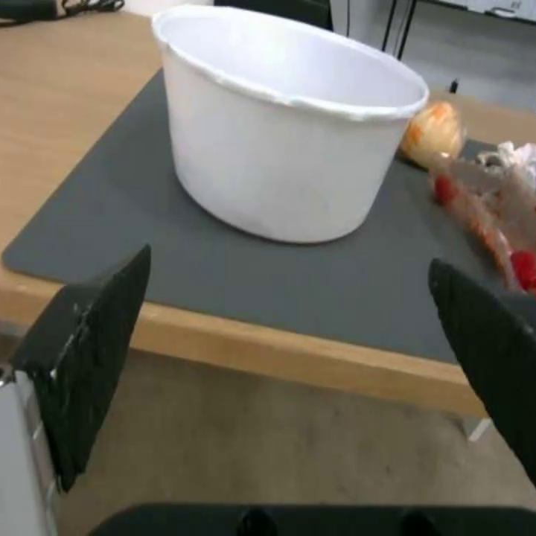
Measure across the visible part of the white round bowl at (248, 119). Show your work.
True size ≈ 16.7 cm
Edge pixels: (166, 94), (390, 163)
Size in the image = √((390 − 166)² + (163 − 94)²) = 234 px
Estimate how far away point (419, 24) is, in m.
2.727
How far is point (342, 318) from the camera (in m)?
0.235
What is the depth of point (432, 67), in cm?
286.9
